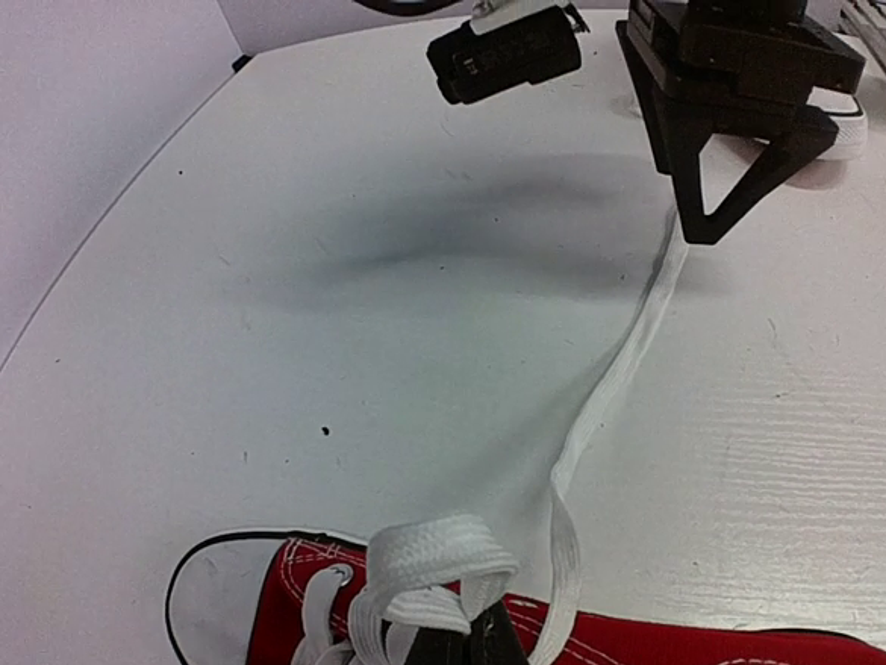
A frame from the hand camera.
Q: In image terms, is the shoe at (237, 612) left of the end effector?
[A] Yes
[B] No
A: [A]
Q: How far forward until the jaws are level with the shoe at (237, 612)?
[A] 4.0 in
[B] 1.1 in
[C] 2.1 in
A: [B]
